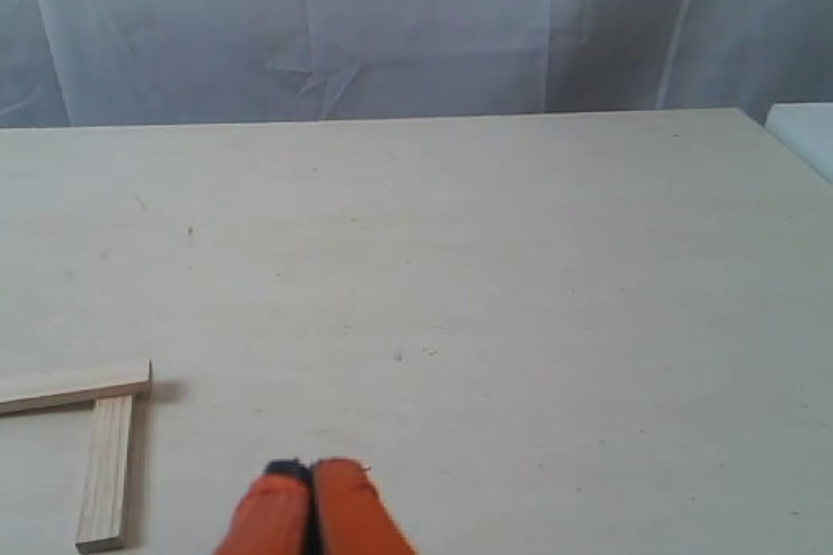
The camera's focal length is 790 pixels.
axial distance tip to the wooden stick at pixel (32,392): 25.0cm
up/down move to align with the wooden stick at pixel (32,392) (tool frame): 10.2cm down
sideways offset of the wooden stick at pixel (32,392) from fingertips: 13.6cm to the left
